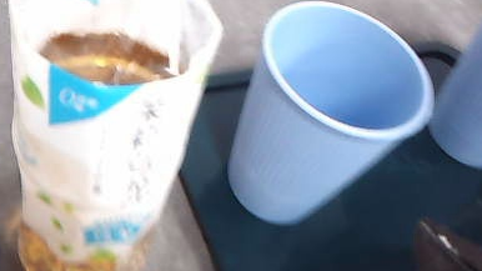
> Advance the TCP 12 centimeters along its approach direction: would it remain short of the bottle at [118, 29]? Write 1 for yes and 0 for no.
0
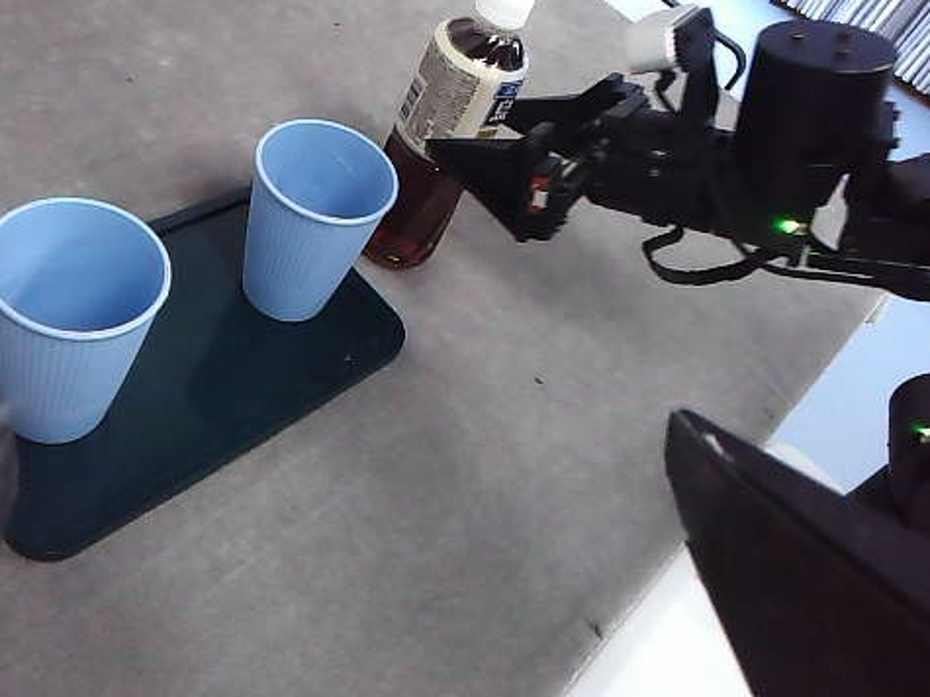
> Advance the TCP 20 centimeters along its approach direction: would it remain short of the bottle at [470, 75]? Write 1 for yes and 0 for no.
1
